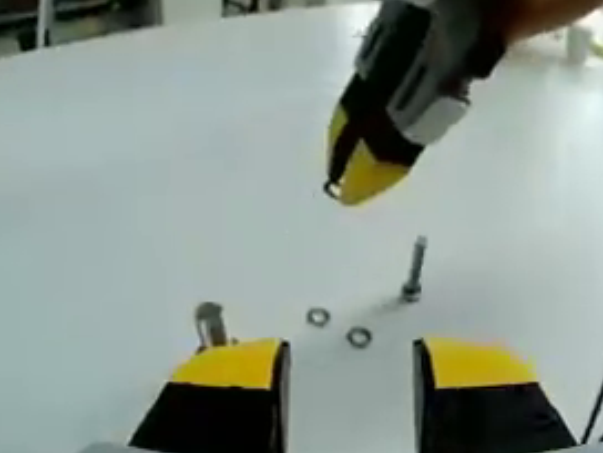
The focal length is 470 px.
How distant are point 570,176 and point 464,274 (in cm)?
26.0

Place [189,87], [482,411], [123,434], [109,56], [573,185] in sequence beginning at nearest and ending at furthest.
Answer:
1. [482,411]
2. [123,434]
3. [573,185]
4. [189,87]
5. [109,56]

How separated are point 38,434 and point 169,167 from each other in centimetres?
35.8

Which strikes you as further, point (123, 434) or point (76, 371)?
point (76, 371)

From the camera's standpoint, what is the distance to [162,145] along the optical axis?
1.961ft

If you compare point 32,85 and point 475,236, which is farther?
point 32,85

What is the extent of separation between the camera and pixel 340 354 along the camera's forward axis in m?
0.35

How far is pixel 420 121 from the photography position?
0.22 metres

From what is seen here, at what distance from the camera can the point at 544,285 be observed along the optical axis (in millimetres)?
394

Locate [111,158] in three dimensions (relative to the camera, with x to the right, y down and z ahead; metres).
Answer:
(-0.245, -0.078, 0.567)

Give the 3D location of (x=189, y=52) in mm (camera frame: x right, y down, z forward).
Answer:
(-240, -354, 914)

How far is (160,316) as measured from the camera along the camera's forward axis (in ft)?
1.23

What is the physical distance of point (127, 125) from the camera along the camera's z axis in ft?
2.10

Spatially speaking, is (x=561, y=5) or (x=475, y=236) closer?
(x=561, y=5)

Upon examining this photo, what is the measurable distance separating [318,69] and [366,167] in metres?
0.63

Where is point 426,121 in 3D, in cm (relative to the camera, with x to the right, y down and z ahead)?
(6.1, -5.0, 21.7)

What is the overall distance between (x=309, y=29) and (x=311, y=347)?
0.90 metres

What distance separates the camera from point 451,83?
201mm

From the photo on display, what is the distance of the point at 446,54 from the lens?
0.20 meters

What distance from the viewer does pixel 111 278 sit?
0.41m

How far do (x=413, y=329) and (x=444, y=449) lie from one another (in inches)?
12.04

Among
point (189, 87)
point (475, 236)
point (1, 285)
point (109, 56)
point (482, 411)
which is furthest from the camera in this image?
point (109, 56)

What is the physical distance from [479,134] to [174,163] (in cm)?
42.4
